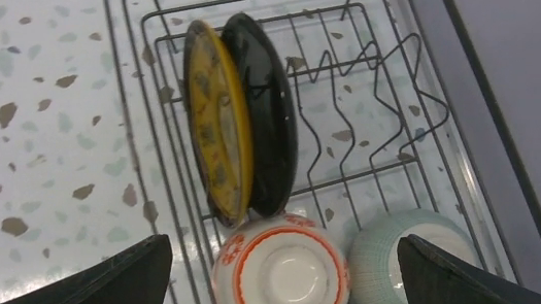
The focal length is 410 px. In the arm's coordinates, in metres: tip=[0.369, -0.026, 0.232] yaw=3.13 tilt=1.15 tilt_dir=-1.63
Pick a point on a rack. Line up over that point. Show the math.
Rack: at (381, 66)
Spot straight below the gripper: (262, 274)
Gap right in the picture ~ 0.123 m
Gap up in the picture ~ 0.219 m
Picture right, in the arm's axes = (cos(yaw), sin(yaw)) = (cos(3.13), sin(3.13)) = (-1.000, 0.012)
Picture up, in the arm's axes = (-sin(yaw), cos(yaw)) = (-0.012, -1.000)
Move = gap right * picture right + gap up * picture up = 0.123 * (-1.000, 0.012) + 0.219 * (-0.012, -1.000) = (-0.126, -0.218) m
Target = tip + move = (0.369, -0.026) + (-0.126, -0.218) = (0.243, -0.244) m
Length of the move = sqrt((-0.126)**2 + (-0.218)**2) = 0.252 m
Lined up already (within 0.02 m)? 0.252 >= 0.02, so no
